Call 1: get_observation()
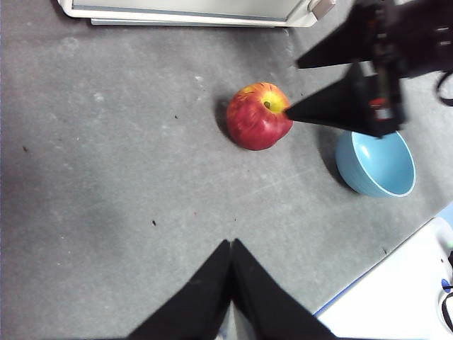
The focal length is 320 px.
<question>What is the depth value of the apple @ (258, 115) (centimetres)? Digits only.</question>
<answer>35.3</answer>
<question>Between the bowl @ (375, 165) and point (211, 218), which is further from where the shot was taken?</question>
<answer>bowl @ (375, 165)</answer>
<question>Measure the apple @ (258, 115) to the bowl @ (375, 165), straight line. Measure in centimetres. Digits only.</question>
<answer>23.9</answer>
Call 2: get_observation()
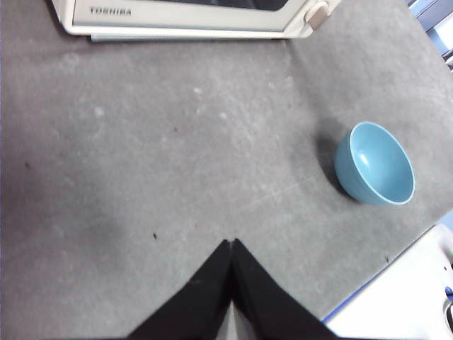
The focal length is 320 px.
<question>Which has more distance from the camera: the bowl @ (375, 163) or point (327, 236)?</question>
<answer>bowl @ (375, 163)</answer>
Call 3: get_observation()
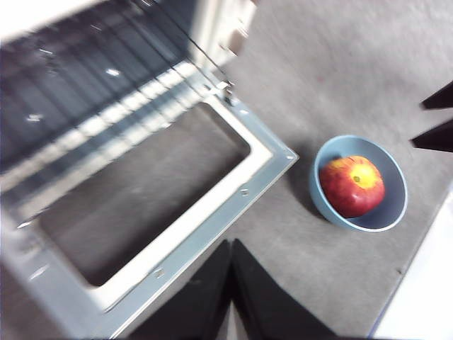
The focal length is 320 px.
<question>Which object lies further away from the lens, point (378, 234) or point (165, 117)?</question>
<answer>point (378, 234)</answer>
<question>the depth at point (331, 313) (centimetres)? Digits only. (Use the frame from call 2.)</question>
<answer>36.7</answer>
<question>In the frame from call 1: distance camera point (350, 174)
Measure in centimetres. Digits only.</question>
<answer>42.1</answer>
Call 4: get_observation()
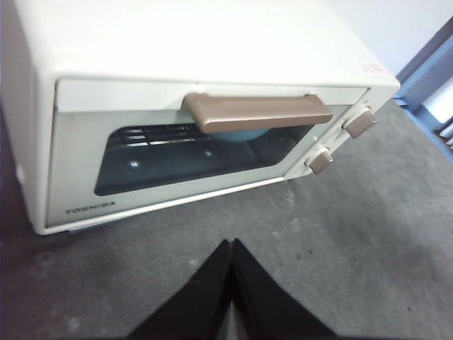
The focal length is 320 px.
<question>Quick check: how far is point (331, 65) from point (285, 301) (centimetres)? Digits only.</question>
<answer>27.1</answer>
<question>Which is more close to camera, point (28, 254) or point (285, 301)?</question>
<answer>point (285, 301)</answer>
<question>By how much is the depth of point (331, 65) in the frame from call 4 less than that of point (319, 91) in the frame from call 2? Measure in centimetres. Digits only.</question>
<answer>23.3</answer>
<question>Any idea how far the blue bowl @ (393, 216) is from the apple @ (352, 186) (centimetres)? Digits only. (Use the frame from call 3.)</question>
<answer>6.6</answer>
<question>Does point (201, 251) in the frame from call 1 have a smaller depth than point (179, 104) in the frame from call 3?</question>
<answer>Yes.</answer>
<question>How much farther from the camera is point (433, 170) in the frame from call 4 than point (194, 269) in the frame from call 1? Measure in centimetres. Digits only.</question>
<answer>46.8</answer>
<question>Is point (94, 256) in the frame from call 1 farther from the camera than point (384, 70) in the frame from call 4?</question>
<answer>No.</answer>
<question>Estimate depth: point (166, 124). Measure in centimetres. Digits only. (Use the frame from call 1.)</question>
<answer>35.1</answer>
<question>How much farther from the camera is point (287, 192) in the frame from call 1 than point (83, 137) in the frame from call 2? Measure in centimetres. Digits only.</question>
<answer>8.9</answer>
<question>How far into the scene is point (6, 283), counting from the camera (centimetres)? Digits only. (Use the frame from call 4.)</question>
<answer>26.6</answer>
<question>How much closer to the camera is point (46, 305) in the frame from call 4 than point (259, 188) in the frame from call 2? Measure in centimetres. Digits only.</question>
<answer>12.1</answer>
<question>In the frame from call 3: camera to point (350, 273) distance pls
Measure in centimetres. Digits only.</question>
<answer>39.7</answer>
